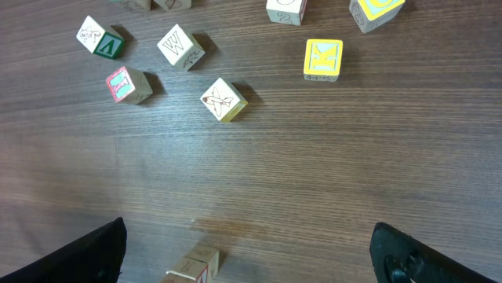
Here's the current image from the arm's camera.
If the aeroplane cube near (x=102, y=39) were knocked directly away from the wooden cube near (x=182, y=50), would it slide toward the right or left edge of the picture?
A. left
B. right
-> A
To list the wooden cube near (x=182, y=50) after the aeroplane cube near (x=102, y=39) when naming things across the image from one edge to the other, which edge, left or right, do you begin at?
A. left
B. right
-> A
